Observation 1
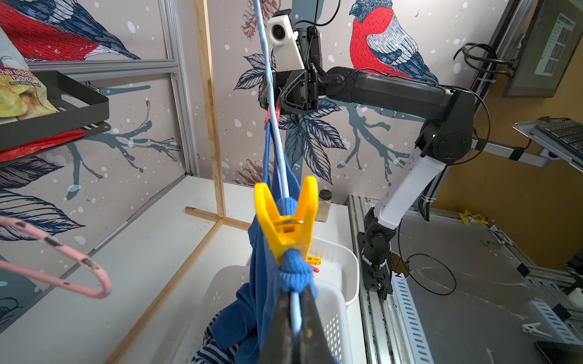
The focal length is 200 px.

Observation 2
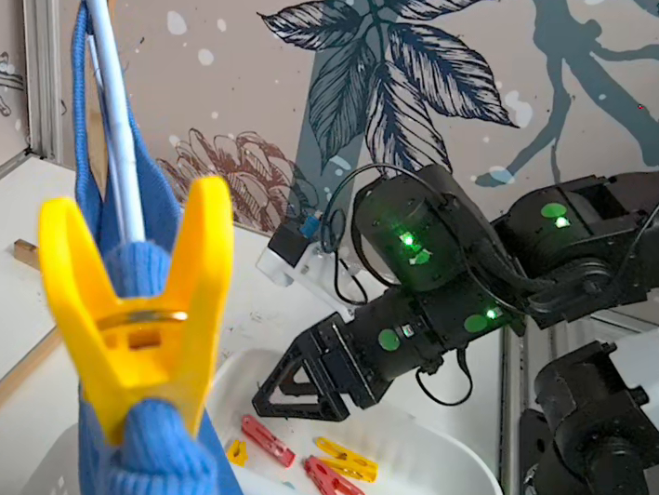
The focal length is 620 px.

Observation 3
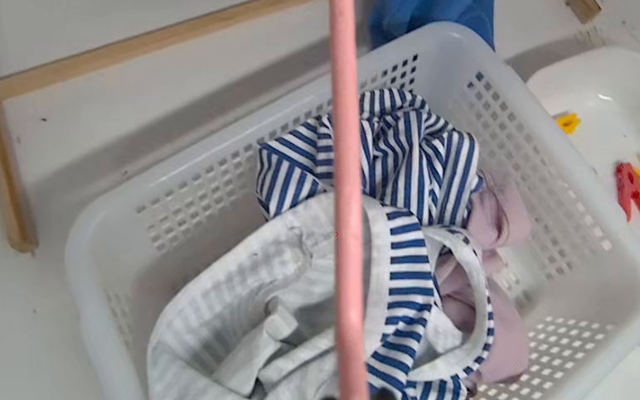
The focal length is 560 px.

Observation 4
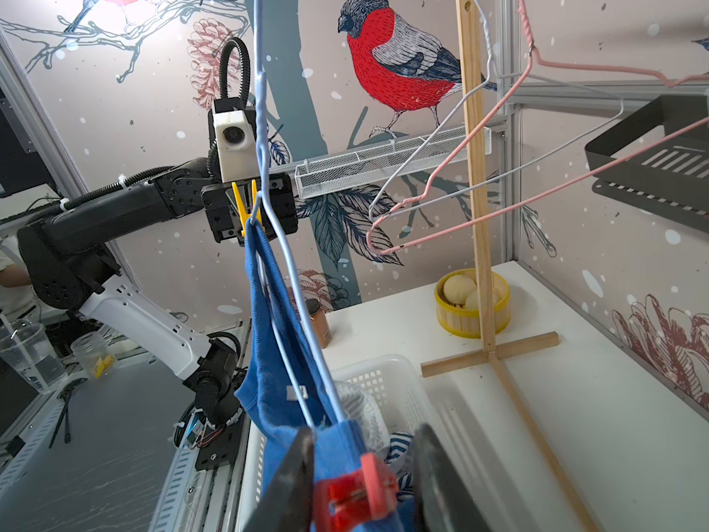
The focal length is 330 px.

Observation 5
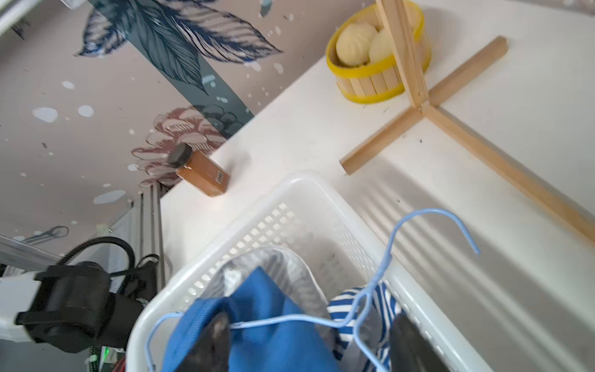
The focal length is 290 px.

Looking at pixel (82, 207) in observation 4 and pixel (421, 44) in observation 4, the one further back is pixel (421, 44) in observation 4.
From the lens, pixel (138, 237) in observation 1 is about 61cm away.
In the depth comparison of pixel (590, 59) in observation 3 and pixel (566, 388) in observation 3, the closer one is pixel (566, 388) in observation 3.
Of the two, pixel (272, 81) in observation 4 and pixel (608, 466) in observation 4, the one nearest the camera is pixel (608, 466) in observation 4.
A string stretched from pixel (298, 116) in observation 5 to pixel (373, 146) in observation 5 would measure 19cm.
